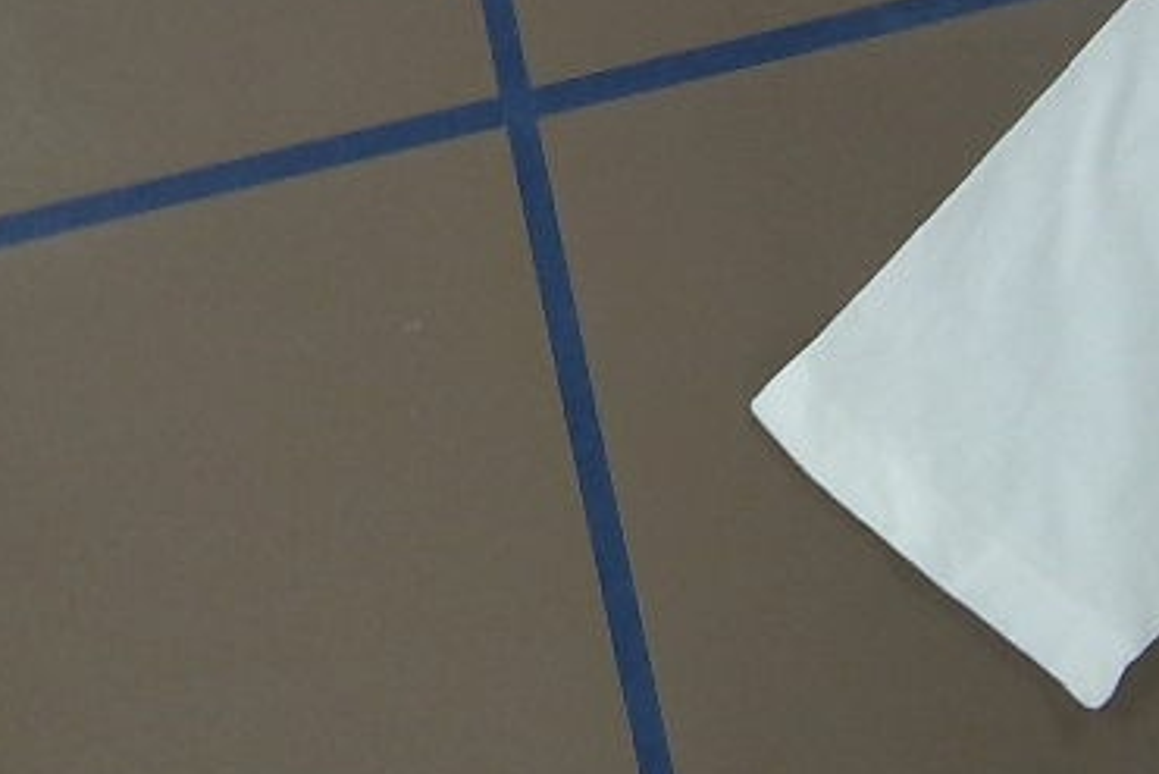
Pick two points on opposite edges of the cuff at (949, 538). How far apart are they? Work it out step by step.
Actual size: about 13.1 cm
Edges: (768, 389), (1116, 676)
Size in the image = sqrt((1116 - 768)^2 + (676 - 389)^2) = 451 px
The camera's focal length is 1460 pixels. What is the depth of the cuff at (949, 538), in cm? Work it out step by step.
Depth = focal length * actual size / size in the image = 1460 * 13.1 / 451 = 42.4 cm
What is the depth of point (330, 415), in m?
0.450
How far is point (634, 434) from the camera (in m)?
0.444
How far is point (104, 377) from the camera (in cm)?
45.6
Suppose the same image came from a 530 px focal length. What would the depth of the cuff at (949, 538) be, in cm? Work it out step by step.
Depth = focal length * actual size / size in the image = 530 * 13.1 / 451 = 15.4 cm
